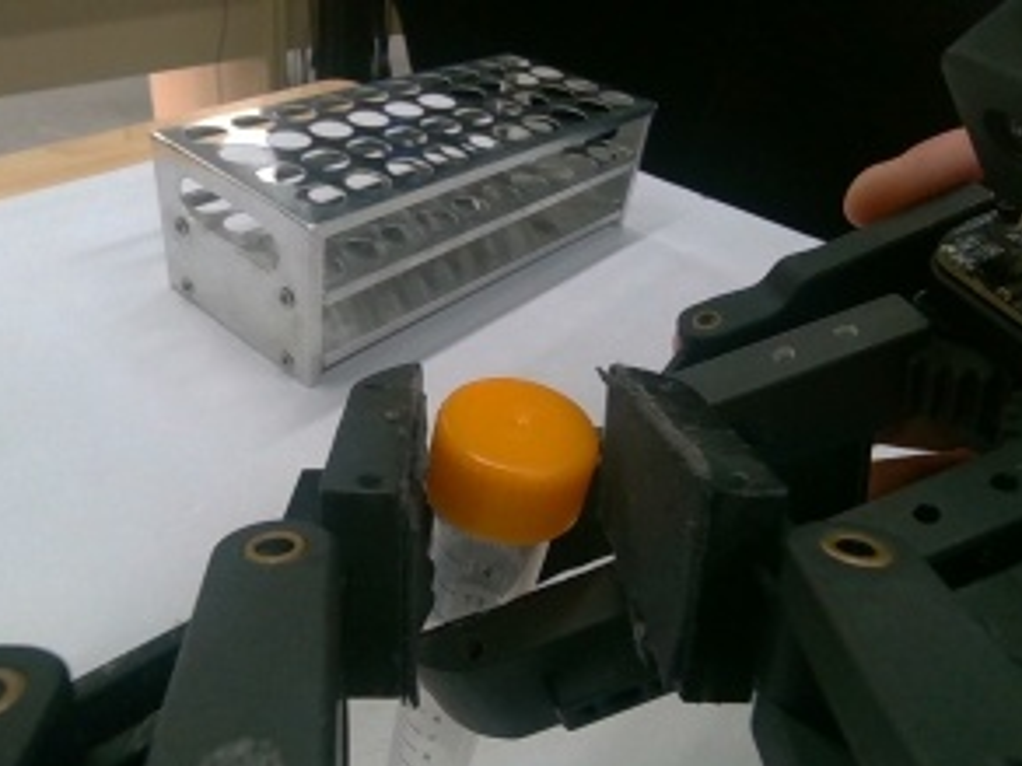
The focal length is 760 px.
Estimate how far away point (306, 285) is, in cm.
28.2
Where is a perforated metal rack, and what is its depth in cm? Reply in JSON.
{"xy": [358, 201], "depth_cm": 28.2}
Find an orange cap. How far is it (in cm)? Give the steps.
Location: (512, 463)
Endpoints: (431, 445), (589, 477)
Size in the image = sqrt((589 - 431)^2 + (477 - 445)^2) = 161 px
Actual size ≈ 2.1 cm
Distance from the camera = focal length * actual size / size in the image = 760 * 2.1 / 161 = 9.9 cm
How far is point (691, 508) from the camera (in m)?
0.07
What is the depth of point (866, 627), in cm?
5.9
